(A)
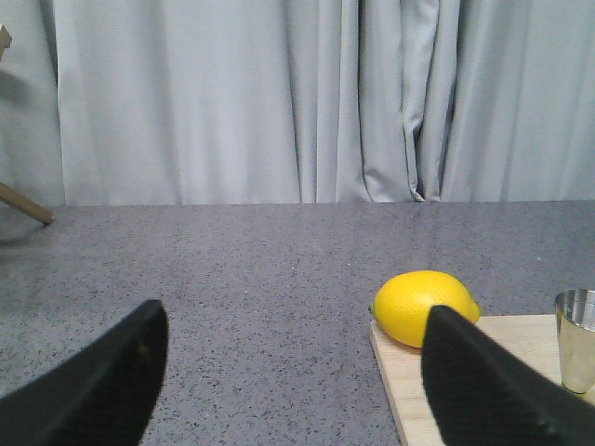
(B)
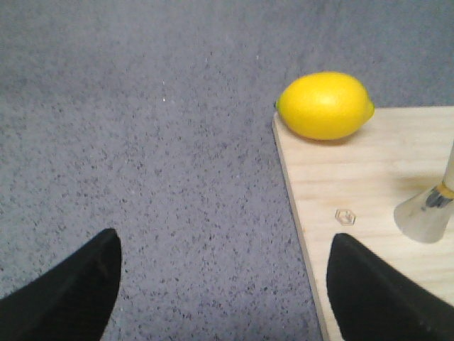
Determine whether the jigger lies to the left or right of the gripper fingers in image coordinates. right
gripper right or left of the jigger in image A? left
